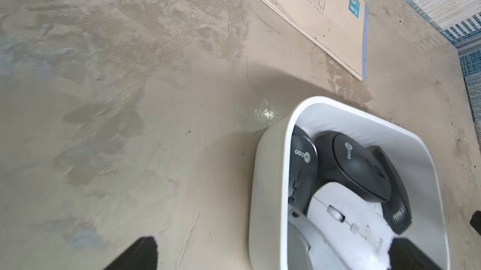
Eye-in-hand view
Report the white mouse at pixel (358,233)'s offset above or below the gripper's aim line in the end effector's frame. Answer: 10.9 centimeters down
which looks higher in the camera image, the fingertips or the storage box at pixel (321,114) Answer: the storage box at pixel (321,114)
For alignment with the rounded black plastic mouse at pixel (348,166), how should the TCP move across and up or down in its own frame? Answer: 7.2 centimeters right, 7.4 centimeters down
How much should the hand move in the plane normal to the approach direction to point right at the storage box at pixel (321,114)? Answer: 4.3 centimeters right, 2.8 centimeters down
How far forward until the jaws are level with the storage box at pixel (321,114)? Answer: 15.3 centimeters
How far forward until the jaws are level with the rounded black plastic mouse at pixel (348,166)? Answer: 13.7 centimeters
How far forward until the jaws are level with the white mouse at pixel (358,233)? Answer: 9.2 centimeters
